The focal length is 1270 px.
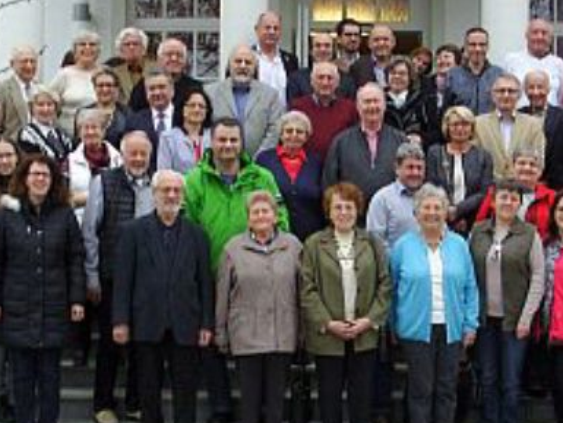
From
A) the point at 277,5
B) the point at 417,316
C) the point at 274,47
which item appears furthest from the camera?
the point at 277,5

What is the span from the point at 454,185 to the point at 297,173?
1.02 m

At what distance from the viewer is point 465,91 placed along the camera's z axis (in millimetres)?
9125

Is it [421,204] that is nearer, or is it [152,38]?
[421,204]

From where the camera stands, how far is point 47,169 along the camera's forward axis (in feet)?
25.4

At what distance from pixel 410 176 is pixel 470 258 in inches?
24.9

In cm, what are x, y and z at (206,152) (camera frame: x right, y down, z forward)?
(-47, -37, 814)

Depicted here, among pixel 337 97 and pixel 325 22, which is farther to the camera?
pixel 325 22

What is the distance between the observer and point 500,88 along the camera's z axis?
27.5 feet

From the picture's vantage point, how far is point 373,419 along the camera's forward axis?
8219 mm

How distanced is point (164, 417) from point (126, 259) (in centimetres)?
127

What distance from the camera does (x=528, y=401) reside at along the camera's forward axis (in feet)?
27.6

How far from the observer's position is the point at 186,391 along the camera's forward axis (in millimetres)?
7712

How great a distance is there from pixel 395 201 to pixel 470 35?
5.56ft

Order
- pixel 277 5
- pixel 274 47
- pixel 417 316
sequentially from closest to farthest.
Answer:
1. pixel 417 316
2. pixel 274 47
3. pixel 277 5

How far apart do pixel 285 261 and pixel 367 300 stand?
0.55 meters

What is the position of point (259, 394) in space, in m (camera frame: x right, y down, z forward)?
(-0.13, 1.12, 7.74)

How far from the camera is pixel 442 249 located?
7725 mm

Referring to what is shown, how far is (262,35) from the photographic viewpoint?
9306 millimetres

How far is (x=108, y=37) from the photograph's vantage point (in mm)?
13571

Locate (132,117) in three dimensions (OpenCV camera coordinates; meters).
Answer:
(-1.00, -0.63, 8.63)

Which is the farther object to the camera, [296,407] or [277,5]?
[277,5]

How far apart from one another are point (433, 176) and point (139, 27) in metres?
6.28
